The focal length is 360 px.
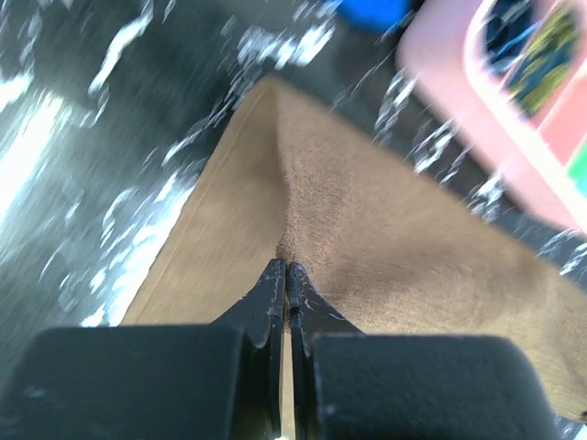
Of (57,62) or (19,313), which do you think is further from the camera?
(19,313)

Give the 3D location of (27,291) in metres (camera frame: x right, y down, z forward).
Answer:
(-0.176, 0.045, 0.233)

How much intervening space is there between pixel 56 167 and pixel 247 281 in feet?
0.512

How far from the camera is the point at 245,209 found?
27.5 cm

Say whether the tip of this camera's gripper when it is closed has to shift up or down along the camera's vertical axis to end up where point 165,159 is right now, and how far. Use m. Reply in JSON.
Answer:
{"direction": "up", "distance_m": 0.062}

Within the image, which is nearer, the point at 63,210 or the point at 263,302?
the point at 263,302

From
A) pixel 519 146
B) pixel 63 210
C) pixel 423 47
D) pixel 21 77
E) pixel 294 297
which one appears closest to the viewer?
pixel 294 297

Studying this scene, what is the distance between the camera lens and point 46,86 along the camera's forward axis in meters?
0.204

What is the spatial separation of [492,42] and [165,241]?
27.4cm

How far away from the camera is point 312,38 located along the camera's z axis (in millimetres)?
254

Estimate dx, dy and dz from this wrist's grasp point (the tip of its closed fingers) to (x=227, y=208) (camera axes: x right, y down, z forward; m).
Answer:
(-0.049, -0.030, 0.120)

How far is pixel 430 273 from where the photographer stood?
32.3 cm

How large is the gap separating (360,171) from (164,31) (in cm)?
17.1

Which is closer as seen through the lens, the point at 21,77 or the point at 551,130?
the point at 21,77

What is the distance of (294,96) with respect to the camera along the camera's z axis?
0.860 feet

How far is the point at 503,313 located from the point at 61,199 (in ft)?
1.306

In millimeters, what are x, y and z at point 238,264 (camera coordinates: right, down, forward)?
(-45, 33, 287)

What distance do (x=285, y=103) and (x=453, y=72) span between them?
0.117 meters

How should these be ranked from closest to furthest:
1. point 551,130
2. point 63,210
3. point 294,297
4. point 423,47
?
point 294,297 < point 63,210 < point 423,47 < point 551,130

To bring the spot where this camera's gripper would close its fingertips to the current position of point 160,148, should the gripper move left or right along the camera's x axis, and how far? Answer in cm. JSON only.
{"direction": "left", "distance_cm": 8.8}

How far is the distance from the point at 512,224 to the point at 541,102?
0.551ft

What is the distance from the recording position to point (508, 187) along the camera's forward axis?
14.79 inches

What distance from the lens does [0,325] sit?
23.3 centimetres

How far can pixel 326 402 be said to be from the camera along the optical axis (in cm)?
3.1

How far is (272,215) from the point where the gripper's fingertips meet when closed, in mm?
139

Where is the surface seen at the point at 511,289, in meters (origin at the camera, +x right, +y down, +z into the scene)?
(0.225, 0.069, 0.368)

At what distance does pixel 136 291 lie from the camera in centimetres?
26.2
